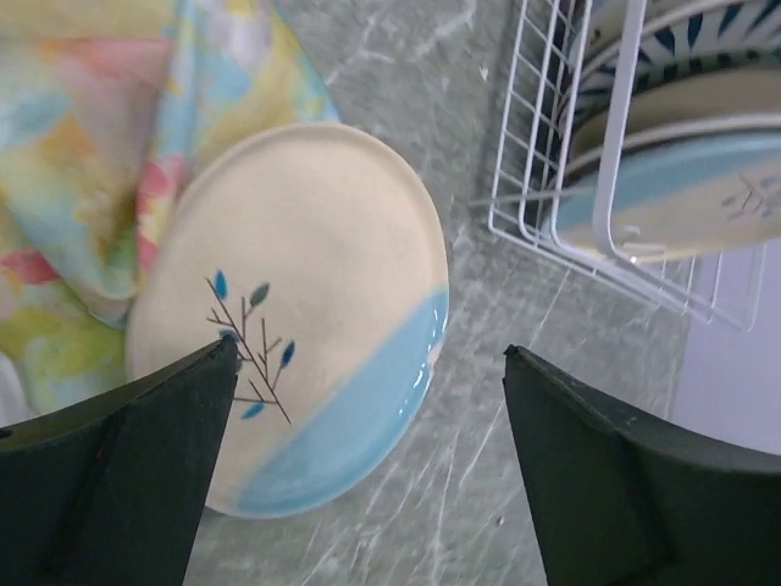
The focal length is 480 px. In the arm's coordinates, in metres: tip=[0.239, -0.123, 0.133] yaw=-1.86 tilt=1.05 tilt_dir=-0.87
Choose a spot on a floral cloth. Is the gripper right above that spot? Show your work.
Floral cloth: at (126, 94)
Spot straight below the gripper: (233, 322)
Gap right in the image: about -0.050 m
Gap up in the image: about 0.084 m
Image right, in the arm's axes = (cos(yaw), sin(yaw)) = (cos(-1.86), sin(-1.86)) = (-0.285, -0.958)
Image up, in the arm's axes = (-sin(yaw), cos(yaw)) = (0.958, -0.285)
Move = gap right * image right + gap up * image up = -0.050 * (-0.285, -0.958) + 0.084 * (0.958, -0.285) = (0.095, 0.024) m
New position = tip + move = (0.239, -0.123) + (0.095, 0.024) = (0.334, -0.099) m
Distance to move = sqrt(0.095^2 + 0.024^2) = 0.098 m
Lined up (within 0.02 m)? 0.098 >= 0.02, so no
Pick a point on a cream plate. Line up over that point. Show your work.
Cream plate: at (302, 250)
Spot straight below the gripper: (233, 322)
Gap right in the image: about 0.038 m
Gap up in the image: about 0.033 m
Image right, in the arm's axes = (cos(yaw), sin(yaw)) = (cos(-1.86), sin(-1.86)) = (-0.285, -0.958)
Image up, in the arm's axes = (-sin(yaw), cos(yaw)) = (0.958, -0.285)
Move = gap right * image right + gap up * image up = 0.038 * (-0.285, -0.958) + 0.033 * (0.958, -0.285) = (0.021, -0.046) m
New position = tip + move = (0.239, -0.123) + (0.021, -0.046) = (0.260, -0.169) m
Distance to move = sqrt(0.021^2 + (-0.046)^2) = 0.051 m
Lined up before the move (within 0.02 m)? 0.051 >= 0.02, so no
